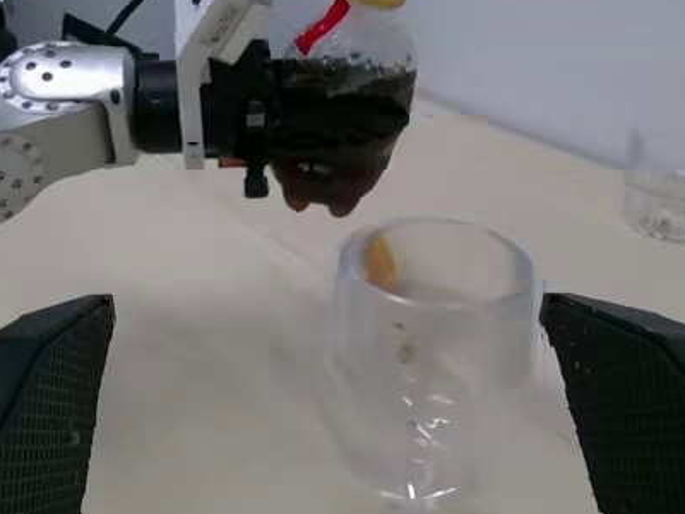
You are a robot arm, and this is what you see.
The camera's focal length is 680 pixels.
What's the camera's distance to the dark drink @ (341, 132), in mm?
about 352 millimetres

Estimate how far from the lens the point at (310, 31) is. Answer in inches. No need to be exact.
about 13 inches

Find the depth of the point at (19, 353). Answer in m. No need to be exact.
about 0.07 metres

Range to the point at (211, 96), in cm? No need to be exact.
about 32 centimetres

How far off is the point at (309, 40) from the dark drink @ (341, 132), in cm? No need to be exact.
about 5 centimetres

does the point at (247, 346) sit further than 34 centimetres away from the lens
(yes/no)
yes

